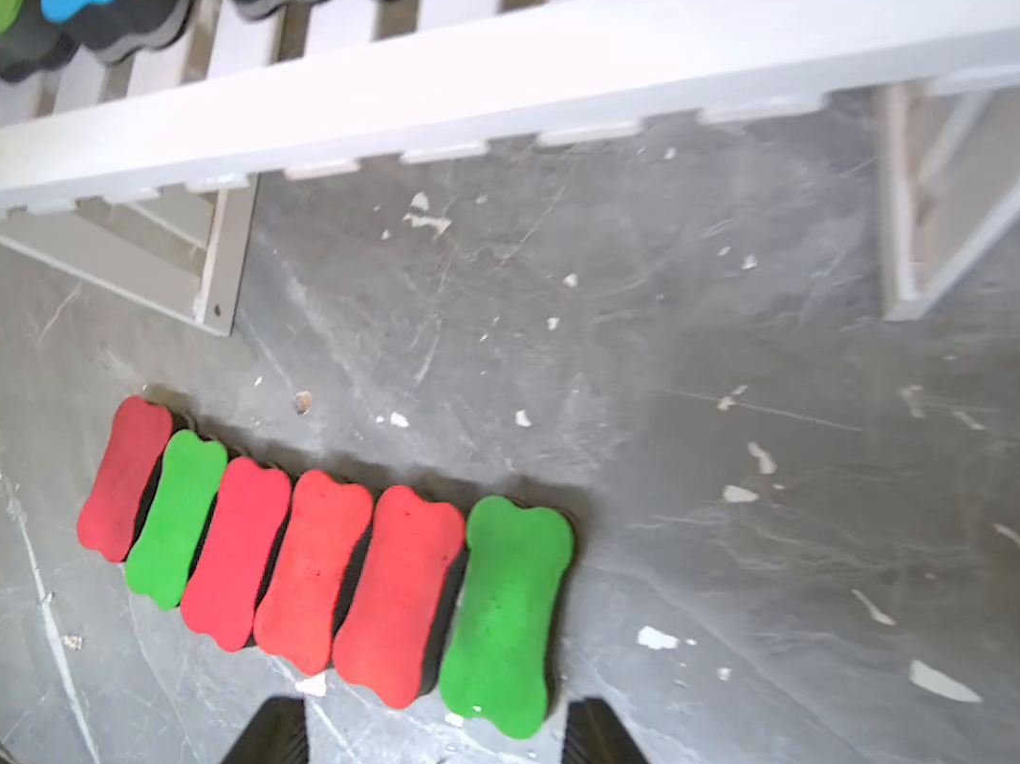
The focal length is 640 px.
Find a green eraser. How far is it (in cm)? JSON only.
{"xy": [506, 610], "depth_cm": 22.3}
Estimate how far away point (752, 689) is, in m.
0.21
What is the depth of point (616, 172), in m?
0.26
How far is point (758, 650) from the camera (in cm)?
20.9
